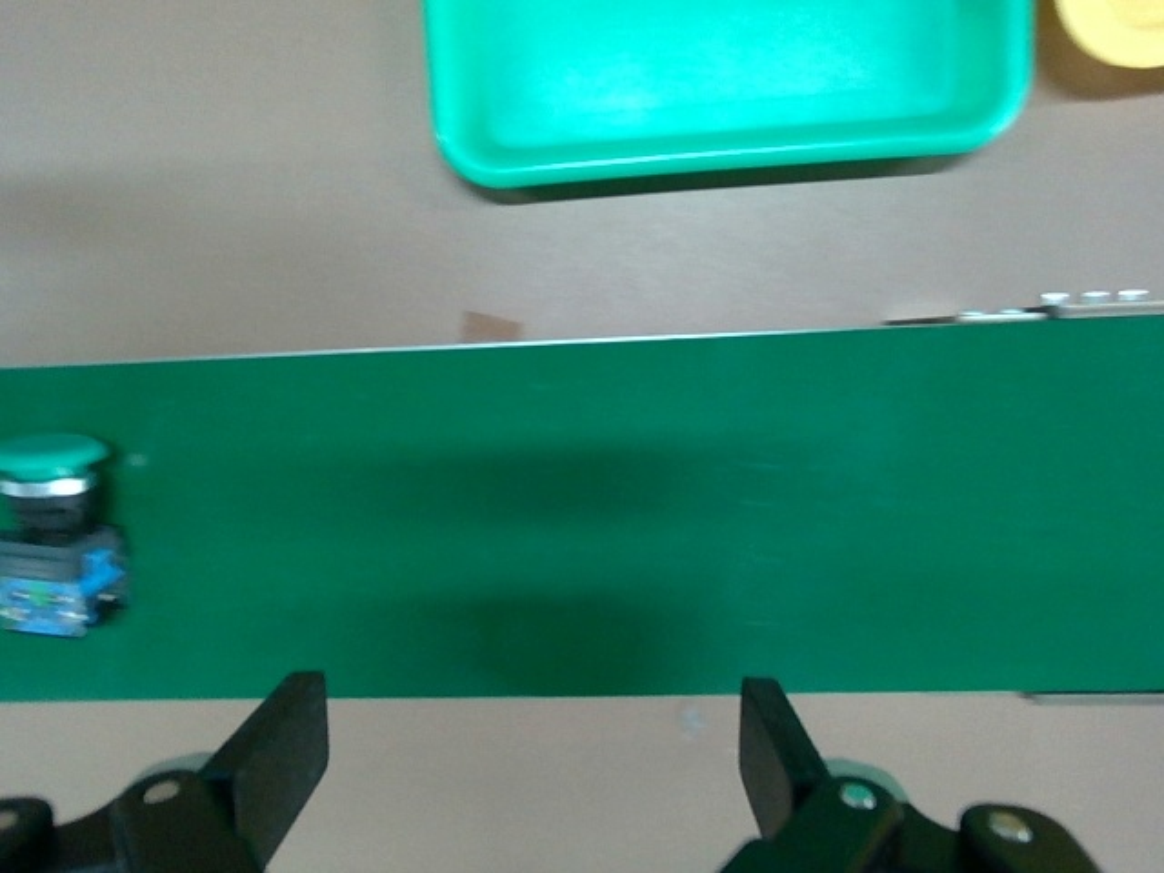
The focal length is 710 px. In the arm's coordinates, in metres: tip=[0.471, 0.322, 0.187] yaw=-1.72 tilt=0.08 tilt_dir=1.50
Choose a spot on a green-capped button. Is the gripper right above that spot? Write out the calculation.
Green-capped button: pixel (46, 455)
Spot straight below the gripper: (581, 550)
Offset right in the image: about -0.212 m
Offset up in the image: about 0.040 m
Image right, in the arm's axes = (cos(yaw), sin(yaw)) = (cos(-1.72), sin(-1.72)) = (-0.149, -0.989)
Image up, in the arm's axes = (-sin(yaw), cos(yaw)) = (0.989, -0.149)
Move = offset right * image right + offset up * image up = -0.212 * (-0.149, -0.989) + 0.040 * (0.989, -0.149) = (0.071, 0.204) m
New position = tip + move = (0.471, 0.322) + (0.071, 0.204) = (0.542, 0.526) m
Distance to move = sqrt(0.071^2 + 0.204^2) = 0.216 m
Lined up (within 0.02 m)? 0.216 >= 0.02, so no
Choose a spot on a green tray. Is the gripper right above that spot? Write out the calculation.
Green tray: pixel (592, 90)
Spot straight below the gripper: (581, 550)
Offset right in the image: about 0.001 m
Offset up in the image: about 0.199 m
Image right, in the arm's axes = (cos(yaw), sin(yaw)) = (cos(-1.72), sin(-1.72)) = (-0.149, -0.989)
Image up, in the arm's axes = (-sin(yaw), cos(yaw)) = (0.989, -0.149)
Move = offset right * image right + offset up * image up = 0.001 * (-0.149, -0.989) + 0.199 * (0.989, -0.149) = (0.197, -0.031) m
New position = tip + move = (0.471, 0.322) + (0.197, -0.031) = (0.668, 0.291) m
Distance to move = sqrt(0.197^2 + (-0.031)^2) = 0.199 m
Lined up (within 0.02 m)? 0.199 >= 0.02, so no
